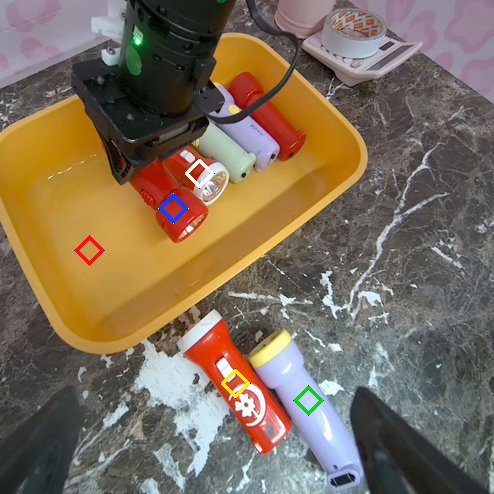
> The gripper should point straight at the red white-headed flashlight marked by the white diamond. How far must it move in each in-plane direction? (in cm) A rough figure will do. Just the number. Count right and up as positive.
-2, 1
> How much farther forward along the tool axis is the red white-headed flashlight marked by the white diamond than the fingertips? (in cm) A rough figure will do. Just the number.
24
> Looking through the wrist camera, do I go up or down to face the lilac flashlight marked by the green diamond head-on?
down
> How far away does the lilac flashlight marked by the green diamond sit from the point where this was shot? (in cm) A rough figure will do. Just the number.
25
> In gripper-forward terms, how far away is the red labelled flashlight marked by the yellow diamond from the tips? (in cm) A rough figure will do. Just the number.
10
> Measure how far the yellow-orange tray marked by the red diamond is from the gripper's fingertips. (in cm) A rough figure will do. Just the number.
26
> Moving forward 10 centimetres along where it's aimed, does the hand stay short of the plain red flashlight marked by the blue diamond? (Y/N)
Y
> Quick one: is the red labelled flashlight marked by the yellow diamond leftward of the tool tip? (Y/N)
N
